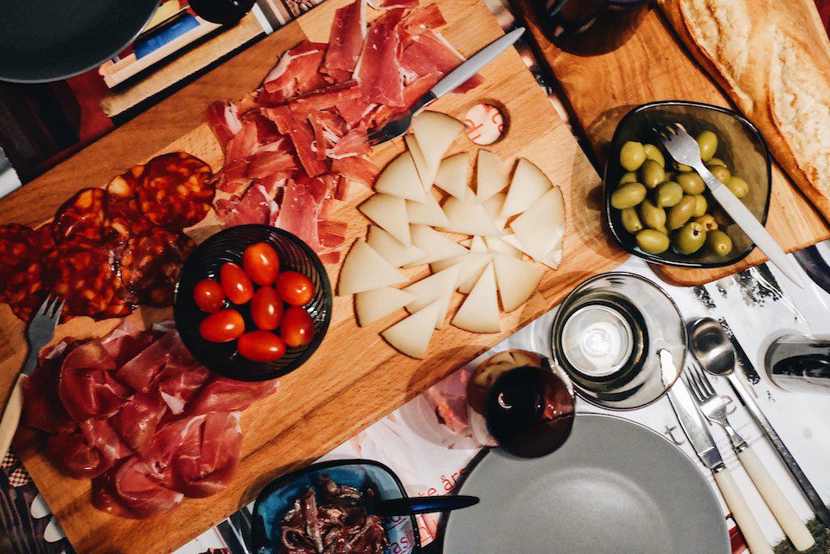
(1) Actual length of the silver fork near x=749, y=459, please. No need to be exact.
Solution: ~19 centimeters
(2) Can you estimate how wide the bowl of cherry tomatoes near x=252, y=303 actually is? No need to be exact.
Solution: ~13 centimeters
(3) Can I get the width of the black ceramic bowl near x=729, y=151? No need to be exact.
Solution: ~15 centimeters
(4) Would the bowl of green olives near x=679, y=192 make it through a 29 centimeters-wide passage?
Solution: yes
(5) What distance is the black ceramic bowl near x=729, y=151 from the camera at? No need to be exact.
Solution: ~55 centimeters
(6) What is the depth value of the bowl of cherry tomatoes near x=252, y=303? No need to be exact.
Solution: ~53 centimeters
